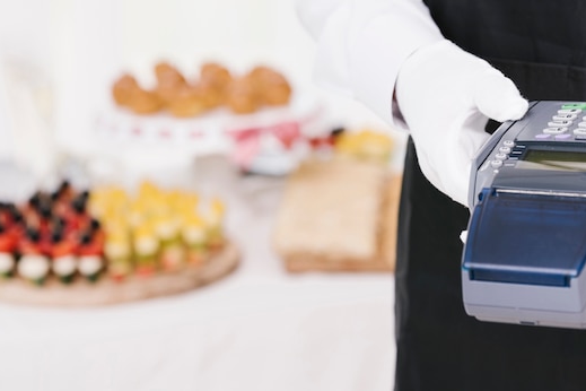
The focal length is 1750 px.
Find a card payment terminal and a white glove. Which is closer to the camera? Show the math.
Card payment terminal: at (559, 211), depth ≈ 104.3 cm
White glove: at (452, 111), depth ≈ 122.1 cm
Compare the depths: 104.3 < 122.1
Closer: card payment terminal
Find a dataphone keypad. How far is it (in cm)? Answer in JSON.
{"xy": [577, 128], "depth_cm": 115.2}
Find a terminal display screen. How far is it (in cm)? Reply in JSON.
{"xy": [571, 161], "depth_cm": 110.7}
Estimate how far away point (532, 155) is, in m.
1.12
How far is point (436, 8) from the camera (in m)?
1.45
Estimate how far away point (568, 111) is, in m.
1.19
